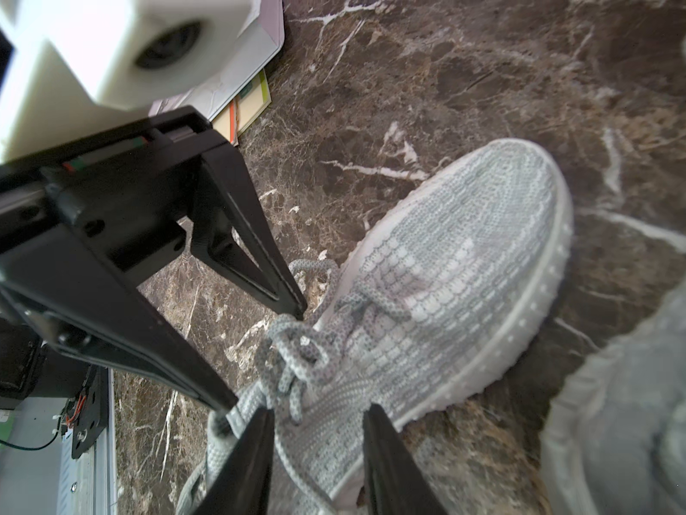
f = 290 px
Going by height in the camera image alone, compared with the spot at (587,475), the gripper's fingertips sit higher.
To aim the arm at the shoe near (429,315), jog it 45 millimetres right and 19 millimetres up.
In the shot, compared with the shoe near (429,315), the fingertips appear lower.
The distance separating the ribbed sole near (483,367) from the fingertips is 68 millimetres.
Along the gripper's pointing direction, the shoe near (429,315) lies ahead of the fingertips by 30 millimetres.
